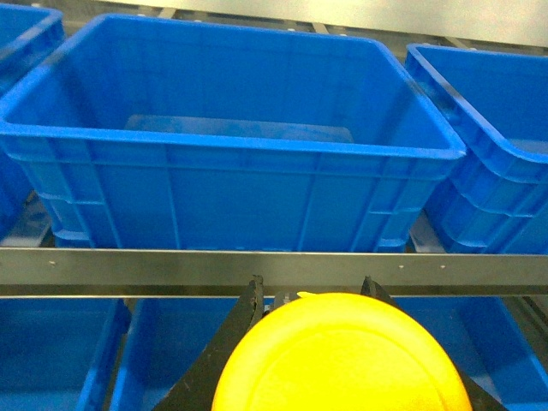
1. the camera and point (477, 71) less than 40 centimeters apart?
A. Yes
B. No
B. No
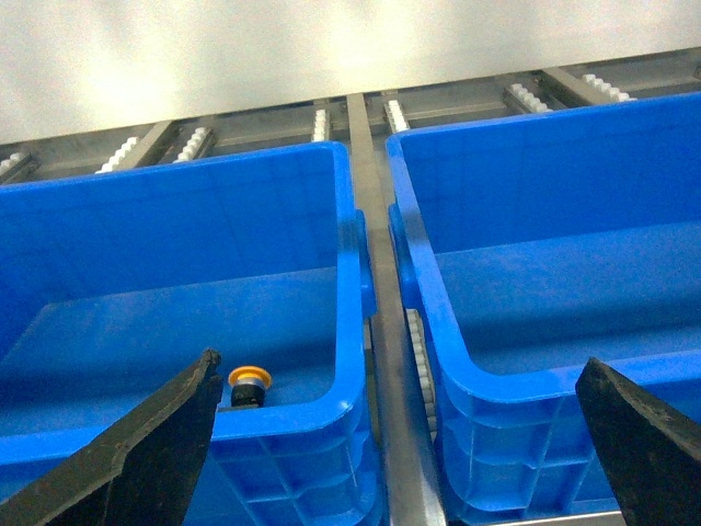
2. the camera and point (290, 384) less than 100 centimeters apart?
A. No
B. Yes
B. Yes
